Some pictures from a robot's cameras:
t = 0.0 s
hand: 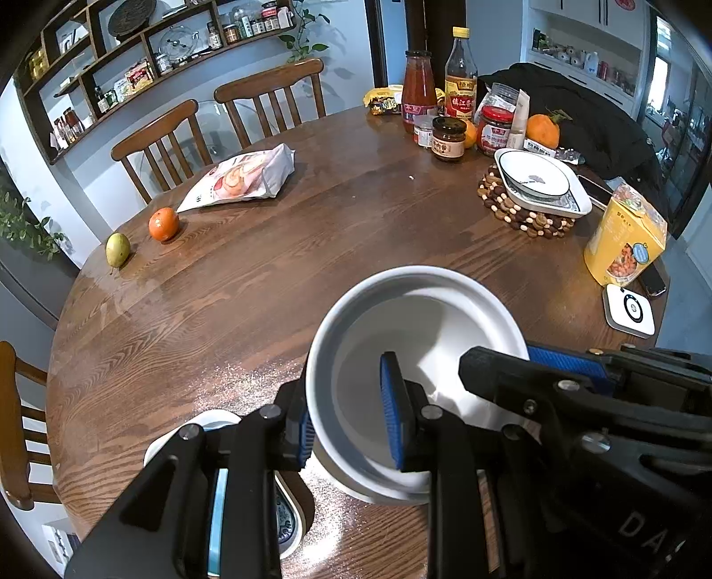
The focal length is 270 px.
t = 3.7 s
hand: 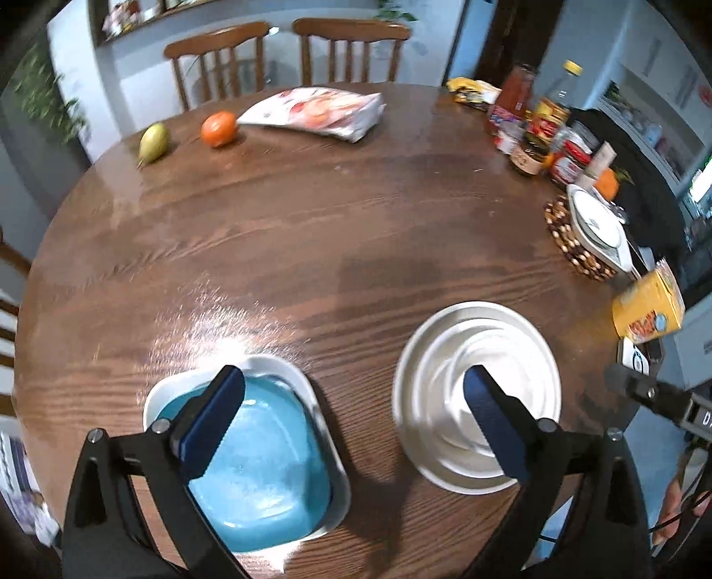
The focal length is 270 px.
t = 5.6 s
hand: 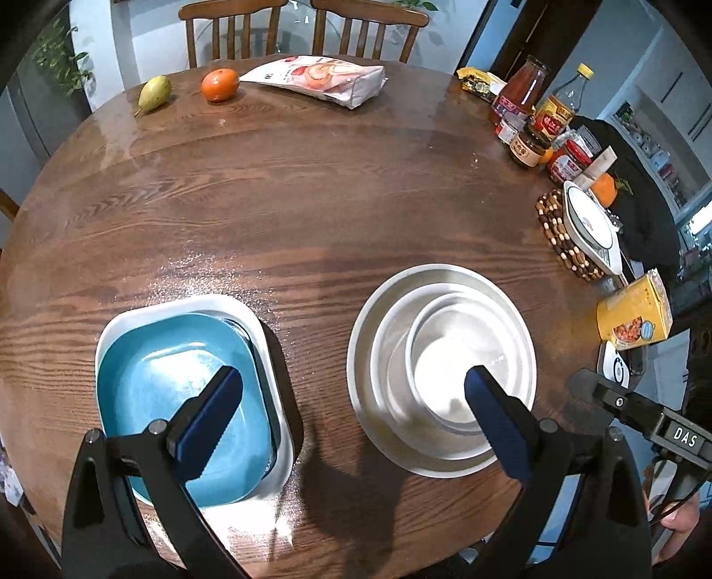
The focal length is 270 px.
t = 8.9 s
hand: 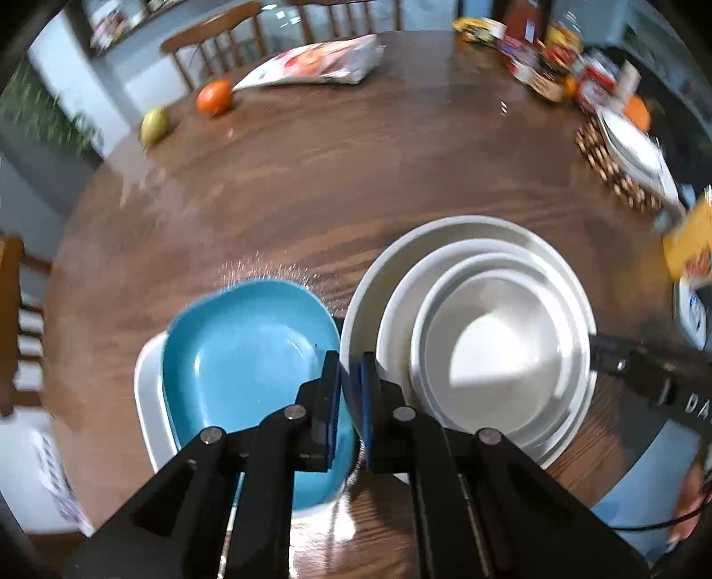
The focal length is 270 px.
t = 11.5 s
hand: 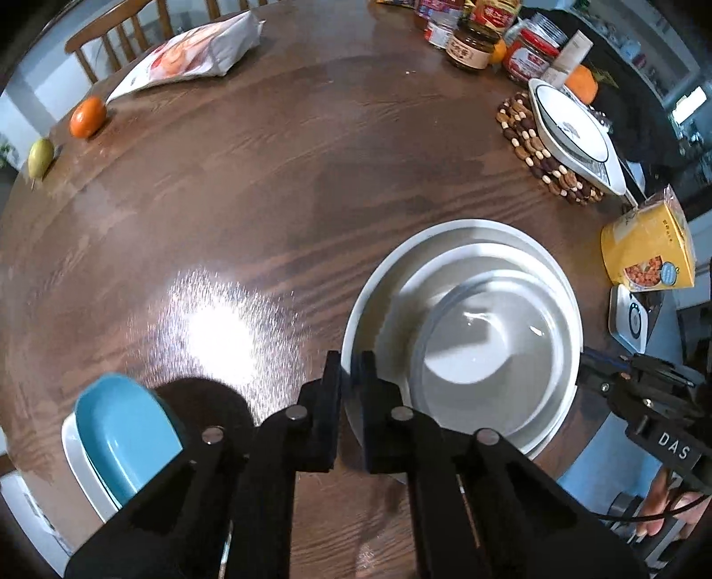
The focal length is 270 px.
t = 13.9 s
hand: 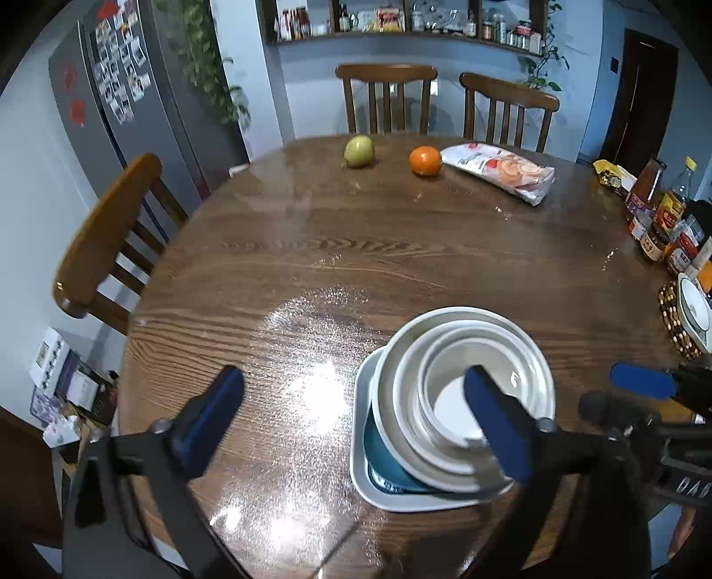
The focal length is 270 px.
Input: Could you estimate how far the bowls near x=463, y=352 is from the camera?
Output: 18.8 cm
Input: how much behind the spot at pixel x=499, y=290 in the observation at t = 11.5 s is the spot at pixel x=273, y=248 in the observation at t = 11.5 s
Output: 5.1 cm
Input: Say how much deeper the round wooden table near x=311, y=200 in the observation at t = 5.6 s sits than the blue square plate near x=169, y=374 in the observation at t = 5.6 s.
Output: 9.9 cm
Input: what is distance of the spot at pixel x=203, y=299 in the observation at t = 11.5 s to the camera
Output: 16.7 cm
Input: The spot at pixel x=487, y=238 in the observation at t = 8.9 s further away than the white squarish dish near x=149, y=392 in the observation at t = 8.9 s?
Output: no
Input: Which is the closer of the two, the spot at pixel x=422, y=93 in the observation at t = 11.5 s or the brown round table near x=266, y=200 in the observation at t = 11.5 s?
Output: the brown round table near x=266, y=200 in the observation at t = 11.5 s
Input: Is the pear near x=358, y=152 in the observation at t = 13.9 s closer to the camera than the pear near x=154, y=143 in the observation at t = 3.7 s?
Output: no
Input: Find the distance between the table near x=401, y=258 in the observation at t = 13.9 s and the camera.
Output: 34.4 cm
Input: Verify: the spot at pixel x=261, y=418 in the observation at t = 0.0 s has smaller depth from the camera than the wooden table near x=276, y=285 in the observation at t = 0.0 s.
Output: yes
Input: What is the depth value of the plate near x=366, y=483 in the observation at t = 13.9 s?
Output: 17.8 cm
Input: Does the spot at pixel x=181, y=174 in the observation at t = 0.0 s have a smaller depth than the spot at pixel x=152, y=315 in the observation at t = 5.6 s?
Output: no
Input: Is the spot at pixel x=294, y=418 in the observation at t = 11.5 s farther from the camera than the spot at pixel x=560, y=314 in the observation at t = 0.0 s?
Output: no
